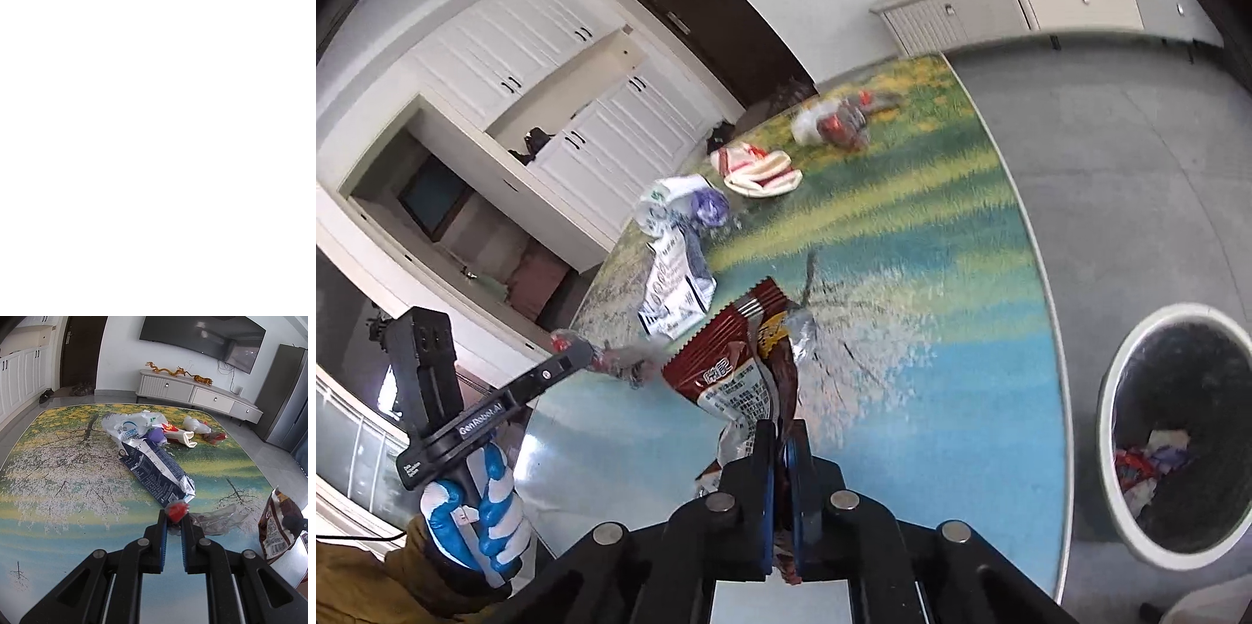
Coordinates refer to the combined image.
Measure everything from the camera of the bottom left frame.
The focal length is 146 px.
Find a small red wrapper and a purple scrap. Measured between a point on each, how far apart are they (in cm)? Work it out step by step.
Small red wrapper: at (176, 511), depth ≈ 10.3 cm
Purple scrap: at (156, 434), depth ≈ 24.4 cm
Difference across the image ≈ 10.2 cm
Depth difference = 24.4 - 10.3 = 14.1 cm
Straight-line distance = √(difference across the image² + depth difference²) = √(10.2² + 14.1²) = 17.4 cm
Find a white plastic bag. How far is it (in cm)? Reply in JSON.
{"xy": [131, 426], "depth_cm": 21.4}
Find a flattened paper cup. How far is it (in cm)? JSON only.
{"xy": [183, 436], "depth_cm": 26.2}
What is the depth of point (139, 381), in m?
1.360
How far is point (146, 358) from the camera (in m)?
1.326
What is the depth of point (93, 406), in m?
0.350
